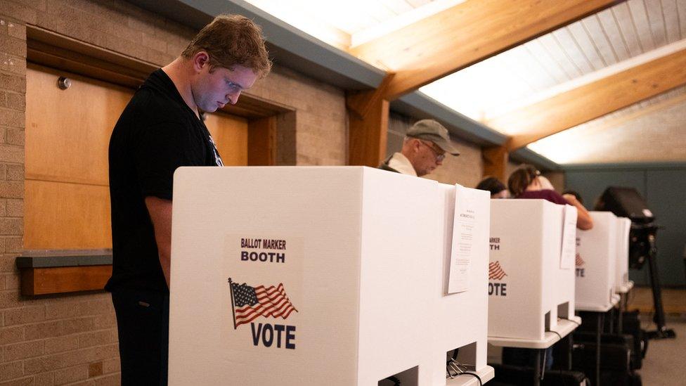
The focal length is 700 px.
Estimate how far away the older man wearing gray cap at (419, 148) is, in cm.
310.4
